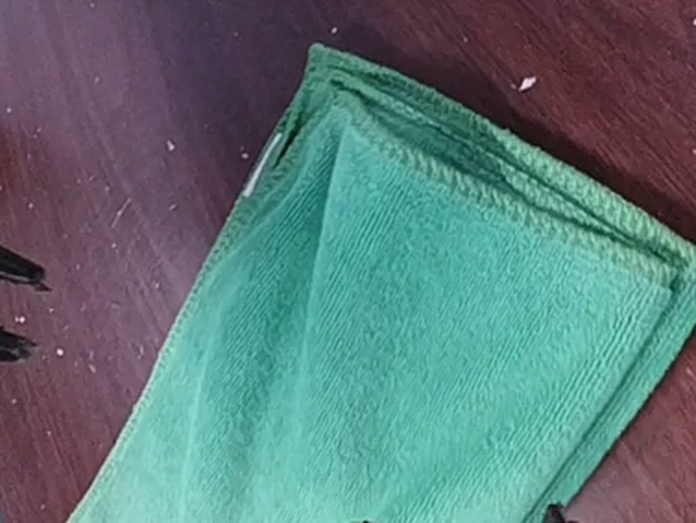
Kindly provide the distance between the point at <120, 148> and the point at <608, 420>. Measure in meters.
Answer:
0.244 m
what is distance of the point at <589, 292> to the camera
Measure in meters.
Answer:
0.152 m
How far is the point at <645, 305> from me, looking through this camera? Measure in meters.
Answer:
0.144 m
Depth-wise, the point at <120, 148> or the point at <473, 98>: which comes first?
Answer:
the point at <473, 98>
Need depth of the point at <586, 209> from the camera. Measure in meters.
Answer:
0.155 m
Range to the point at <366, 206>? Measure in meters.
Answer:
0.183 m
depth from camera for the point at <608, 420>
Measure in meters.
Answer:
0.151 m
